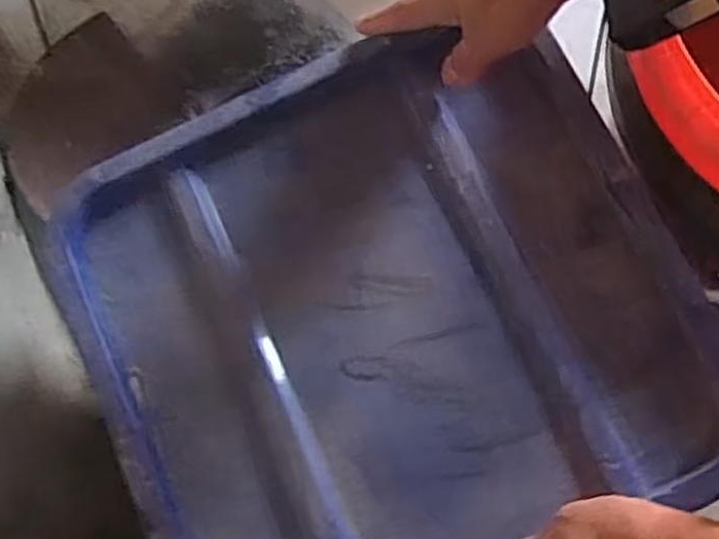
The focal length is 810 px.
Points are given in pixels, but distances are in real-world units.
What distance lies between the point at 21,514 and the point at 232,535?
0.652ft

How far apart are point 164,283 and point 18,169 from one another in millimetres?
310

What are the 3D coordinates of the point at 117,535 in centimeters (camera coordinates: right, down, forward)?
(-19.1, 21.4, 68.2)

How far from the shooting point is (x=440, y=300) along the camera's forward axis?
47.0 centimetres

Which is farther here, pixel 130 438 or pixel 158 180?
pixel 158 180

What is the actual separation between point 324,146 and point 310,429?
0.172 metres

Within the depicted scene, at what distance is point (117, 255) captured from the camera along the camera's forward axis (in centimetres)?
52.2

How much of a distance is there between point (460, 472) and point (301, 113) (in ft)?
0.779

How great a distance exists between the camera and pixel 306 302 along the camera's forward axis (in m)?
0.485

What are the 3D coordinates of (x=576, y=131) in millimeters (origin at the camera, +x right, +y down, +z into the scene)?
(137, -87, 495)

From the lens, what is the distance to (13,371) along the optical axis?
0.633 metres

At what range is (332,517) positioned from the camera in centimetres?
45.7

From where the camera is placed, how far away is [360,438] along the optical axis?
0.462 metres

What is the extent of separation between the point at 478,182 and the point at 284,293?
0.133 m

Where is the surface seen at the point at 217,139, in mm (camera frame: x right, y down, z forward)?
(-86, -80, 518)

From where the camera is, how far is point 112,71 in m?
0.800

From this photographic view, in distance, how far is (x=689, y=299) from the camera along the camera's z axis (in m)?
0.424

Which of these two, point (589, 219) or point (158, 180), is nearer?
point (589, 219)

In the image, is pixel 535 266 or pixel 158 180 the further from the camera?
pixel 158 180

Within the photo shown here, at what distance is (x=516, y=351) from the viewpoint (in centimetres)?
45.9

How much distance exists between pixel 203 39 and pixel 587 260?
0.628 metres
